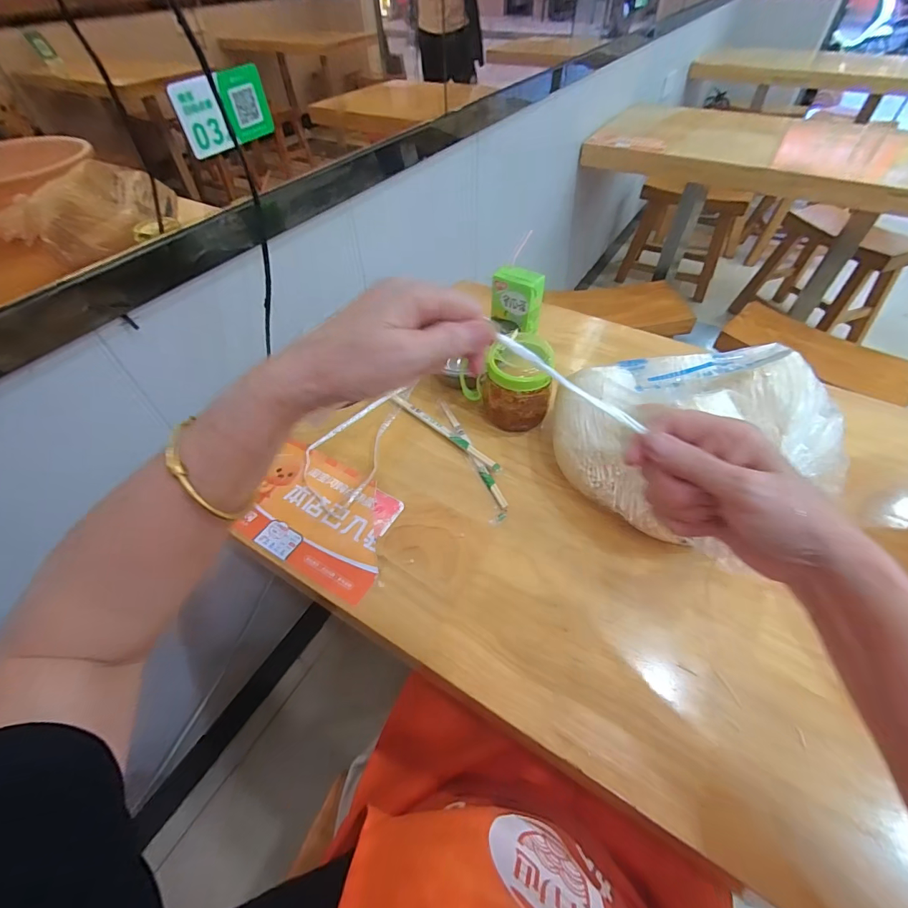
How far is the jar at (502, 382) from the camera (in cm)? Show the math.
Edge pixels: (456, 381), (552, 381)
True span: about 12.0 cm
Apparent span = 552 - 456 = 96 px
Focal length: about 420 px
Depth = focal length * true span / apparent span = 420 * 12.0 / 96 = 52.5 cm
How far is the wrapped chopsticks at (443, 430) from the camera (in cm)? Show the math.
Edge pixels: (394, 395), (499, 468)
True span: about 16.4 cm
Apparent span = sqrt((499 - 394)^2 + (468 - 395)^2) = 128 px
Depth = focal length * true span / apparent span = 420 * 16.4 / 128 = 53.8 cm
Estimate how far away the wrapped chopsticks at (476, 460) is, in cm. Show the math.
Edge pixels: (441, 403), (505, 516)
True span: about 16.1 cm
Apparent span = sqrt((505 - 441)^2 + (516 - 403)^2) = 130 px
Depth = focal length * true span / apparent span = 420 * 16.1 / 130 = 52.0 cm
